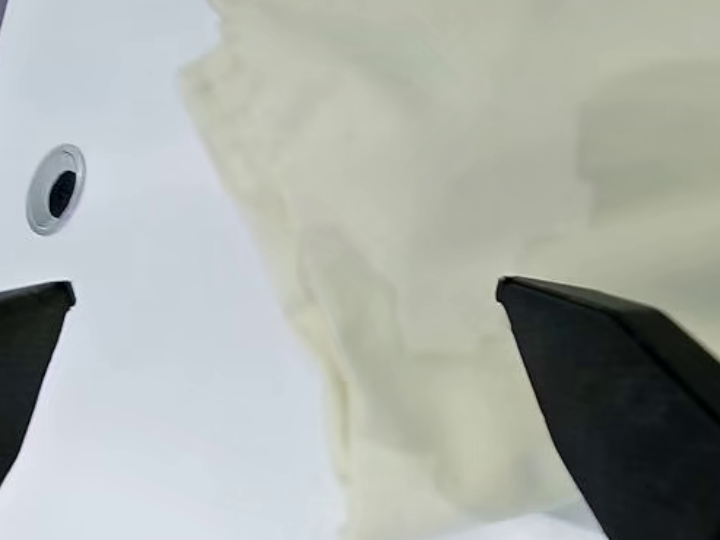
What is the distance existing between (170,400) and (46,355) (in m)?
0.133

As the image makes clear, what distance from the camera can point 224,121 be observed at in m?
0.231

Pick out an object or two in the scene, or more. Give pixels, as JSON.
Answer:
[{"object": "shirt", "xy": [479, 133]}]

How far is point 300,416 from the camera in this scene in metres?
0.174

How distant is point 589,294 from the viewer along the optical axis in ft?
0.265

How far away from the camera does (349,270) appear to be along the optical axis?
6.97 inches

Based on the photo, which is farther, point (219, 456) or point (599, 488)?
point (219, 456)

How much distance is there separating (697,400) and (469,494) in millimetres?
98

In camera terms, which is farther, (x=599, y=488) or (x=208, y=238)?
(x=208, y=238)

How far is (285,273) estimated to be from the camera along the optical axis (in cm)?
19.1

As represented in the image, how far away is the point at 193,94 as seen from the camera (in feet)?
0.816

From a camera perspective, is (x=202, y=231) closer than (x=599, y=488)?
No

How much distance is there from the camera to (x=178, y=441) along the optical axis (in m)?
0.199

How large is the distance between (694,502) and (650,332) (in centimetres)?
2.2

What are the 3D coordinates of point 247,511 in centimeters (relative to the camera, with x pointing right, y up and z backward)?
(-4.7, -10.0, -17.7)

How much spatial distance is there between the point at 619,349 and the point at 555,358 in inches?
0.65

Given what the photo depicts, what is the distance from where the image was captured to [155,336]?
0.220 meters

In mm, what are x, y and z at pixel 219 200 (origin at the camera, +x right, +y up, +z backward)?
(-72, 35, -221)
